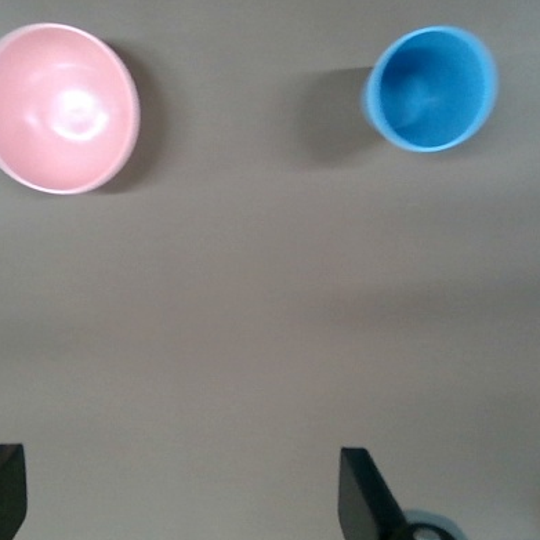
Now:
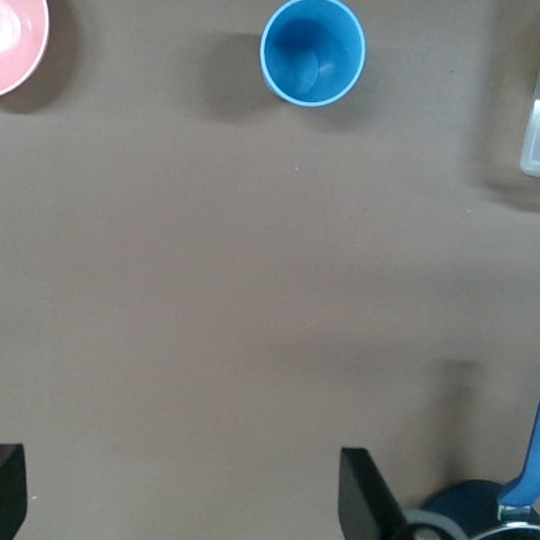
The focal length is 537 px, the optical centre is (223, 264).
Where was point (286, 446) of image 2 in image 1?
[434, 495]
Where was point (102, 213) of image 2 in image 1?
[211, 280]
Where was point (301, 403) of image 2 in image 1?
[446, 450]
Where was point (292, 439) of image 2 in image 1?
[439, 487]
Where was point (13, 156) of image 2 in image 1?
[114, 237]
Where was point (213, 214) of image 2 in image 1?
[327, 266]
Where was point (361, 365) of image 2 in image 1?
[509, 403]
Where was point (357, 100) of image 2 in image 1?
hidden
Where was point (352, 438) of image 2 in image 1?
[508, 480]
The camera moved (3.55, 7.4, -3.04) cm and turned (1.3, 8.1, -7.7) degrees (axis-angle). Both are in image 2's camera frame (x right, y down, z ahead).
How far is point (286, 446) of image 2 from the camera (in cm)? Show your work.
Same point in image 1: (434, 495)
Lens distortion: small
With the camera's turn undone = (434, 495) rotated by (-1.3, -8.1, 7.7) degrees = (320, 521)
Parallax in y = 521 − 446 = 75 px
Pixels from centre = 521 − 264 = 257 px
Depth = (focal length × move down − pixels from centre × move ahead) ÷ parallax = (537 × 7.4 − 257 × (-3.04)) ÷ 75 = (3973.8 − (-781.28)) ÷ 75 = 4755.08 ÷ 75 = 63.4 cm
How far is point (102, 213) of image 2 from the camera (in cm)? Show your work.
Same point in image 1: (211, 280)
Lens distortion: small
With the camera's turn undone = (211, 280) rotated by (-1.3, -8.1, 7.7) degrees = (132, 286)
Parallax in y = 286 − 213 = 73 px
Pixels from centre = 286 − 264 = 22 px
Depth = (focal length × move down − pixels from centre × move ahead) ÷ parallax = (537 × 7.4 − 22 × (-3.04)) ÷ 73 = (3973.8 − (-66.88)) ÷ 73 = 4040.68 ÷ 73 = 55.4 cm
